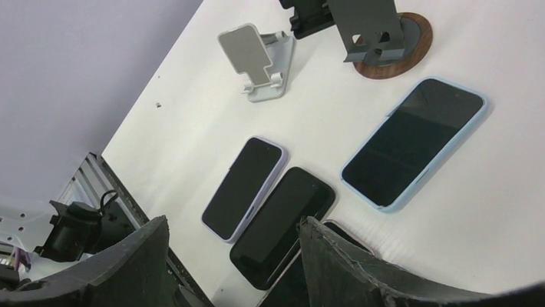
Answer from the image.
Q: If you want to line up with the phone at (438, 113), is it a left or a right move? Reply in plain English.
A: The answer is right.
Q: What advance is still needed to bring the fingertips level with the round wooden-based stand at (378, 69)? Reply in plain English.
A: 28.3 cm along the approach axis.
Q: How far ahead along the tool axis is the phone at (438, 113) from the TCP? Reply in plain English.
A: Looks like 19.4 cm.
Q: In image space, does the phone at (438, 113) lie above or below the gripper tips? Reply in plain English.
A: The phone at (438, 113) appears above the gripper tips in the shot.
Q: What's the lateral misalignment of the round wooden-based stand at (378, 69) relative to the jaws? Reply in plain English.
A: Probably 17.4 cm to the right.
